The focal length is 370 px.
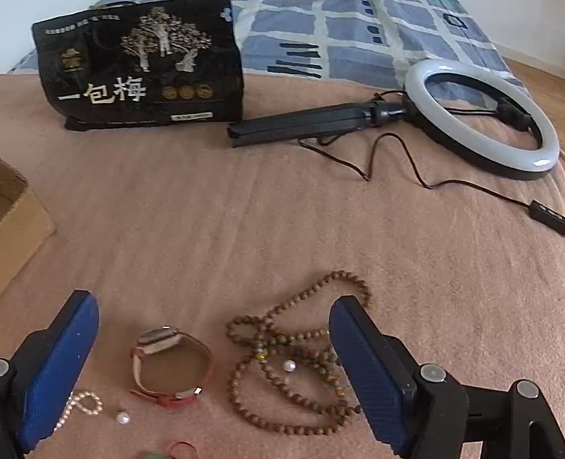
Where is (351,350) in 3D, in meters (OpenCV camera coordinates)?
(0.018, 0.030, 0.087)

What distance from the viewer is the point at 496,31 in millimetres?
1238

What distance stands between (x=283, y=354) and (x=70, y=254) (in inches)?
8.10

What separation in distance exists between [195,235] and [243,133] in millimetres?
124

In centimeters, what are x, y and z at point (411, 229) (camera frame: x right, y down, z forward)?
(12.3, 0.2, 33.3)

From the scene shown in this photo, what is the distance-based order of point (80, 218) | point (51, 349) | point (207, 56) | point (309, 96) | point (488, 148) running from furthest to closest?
point (309, 96) > point (488, 148) > point (207, 56) > point (80, 218) > point (51, 349)

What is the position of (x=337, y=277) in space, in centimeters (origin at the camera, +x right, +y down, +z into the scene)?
(4.5, 3.9, 29.5)

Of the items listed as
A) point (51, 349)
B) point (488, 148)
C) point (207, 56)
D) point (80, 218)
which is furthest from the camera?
point (488, 148)

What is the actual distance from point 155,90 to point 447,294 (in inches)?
14.13

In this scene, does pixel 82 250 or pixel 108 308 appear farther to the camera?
pixel 82 250

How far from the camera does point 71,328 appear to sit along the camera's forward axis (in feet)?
0.28

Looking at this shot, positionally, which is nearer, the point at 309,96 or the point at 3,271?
the point at 3,271

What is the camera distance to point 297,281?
0.30 m

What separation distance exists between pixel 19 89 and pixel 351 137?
50.9 cm

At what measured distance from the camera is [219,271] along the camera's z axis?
29.6 centimetres

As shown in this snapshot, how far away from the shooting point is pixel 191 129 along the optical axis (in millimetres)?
401

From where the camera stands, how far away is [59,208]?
32.3 cm

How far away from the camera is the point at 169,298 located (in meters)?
0.28

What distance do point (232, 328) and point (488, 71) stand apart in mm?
574

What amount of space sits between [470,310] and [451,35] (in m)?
0.66

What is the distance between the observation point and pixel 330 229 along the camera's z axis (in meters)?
0.33

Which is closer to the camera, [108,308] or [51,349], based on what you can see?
[51,349]

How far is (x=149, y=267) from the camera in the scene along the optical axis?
293 millimetres
